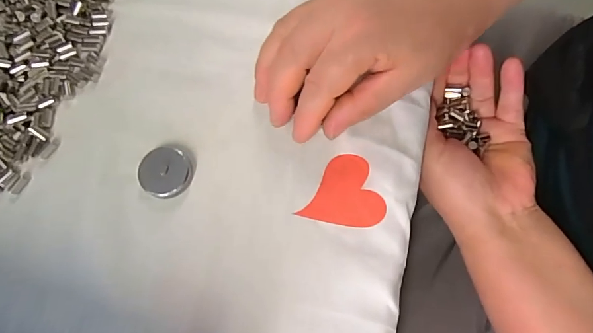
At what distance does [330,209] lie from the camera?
23.0cm

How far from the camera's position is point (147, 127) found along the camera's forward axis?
0.244 metres

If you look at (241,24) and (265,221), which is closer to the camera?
(265,221)

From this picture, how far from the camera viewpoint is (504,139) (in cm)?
27.7

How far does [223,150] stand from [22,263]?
0.125 meters

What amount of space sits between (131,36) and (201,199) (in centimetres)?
11.9

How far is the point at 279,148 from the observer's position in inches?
9.49

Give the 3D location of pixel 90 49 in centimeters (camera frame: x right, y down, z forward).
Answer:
(-13.2, -7.5, 26.0)

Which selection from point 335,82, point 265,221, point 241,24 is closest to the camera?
point 335,82

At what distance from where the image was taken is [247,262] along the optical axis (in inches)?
8.80

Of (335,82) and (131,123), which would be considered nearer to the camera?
(335,82)

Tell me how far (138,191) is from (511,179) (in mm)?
229

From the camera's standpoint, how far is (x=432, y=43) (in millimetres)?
203

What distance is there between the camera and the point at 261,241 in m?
0.227

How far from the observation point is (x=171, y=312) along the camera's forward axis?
212mm

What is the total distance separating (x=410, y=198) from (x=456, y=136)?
7.4cm

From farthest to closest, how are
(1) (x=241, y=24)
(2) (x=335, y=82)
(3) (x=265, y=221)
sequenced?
(1) (x=241, y=24)
(3) (x=265, y=221)
(2) (x=335, y=82)

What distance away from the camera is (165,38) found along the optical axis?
26.2 cm

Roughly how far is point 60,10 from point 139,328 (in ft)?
0.676

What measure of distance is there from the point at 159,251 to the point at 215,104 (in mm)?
92

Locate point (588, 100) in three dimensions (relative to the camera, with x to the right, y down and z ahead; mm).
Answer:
(201, -46, 280)

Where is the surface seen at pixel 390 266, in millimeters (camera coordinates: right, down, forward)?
(51, 54, 220)
